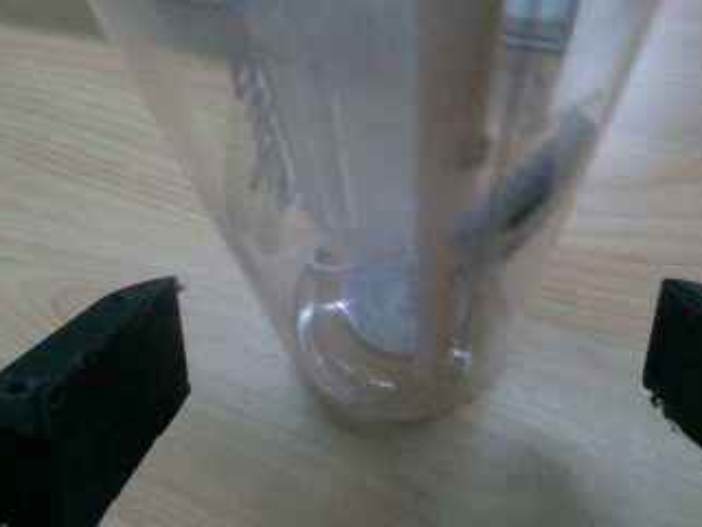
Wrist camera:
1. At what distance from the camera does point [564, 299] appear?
About 14.5 centimetres
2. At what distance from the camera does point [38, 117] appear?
About 23.5 centimetres
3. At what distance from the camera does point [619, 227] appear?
About 15.8 centimetres
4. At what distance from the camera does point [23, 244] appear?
About 18.8 centimetres
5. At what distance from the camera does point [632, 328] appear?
About 13.7 centimetres
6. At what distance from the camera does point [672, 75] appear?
About 19.9 centimetres
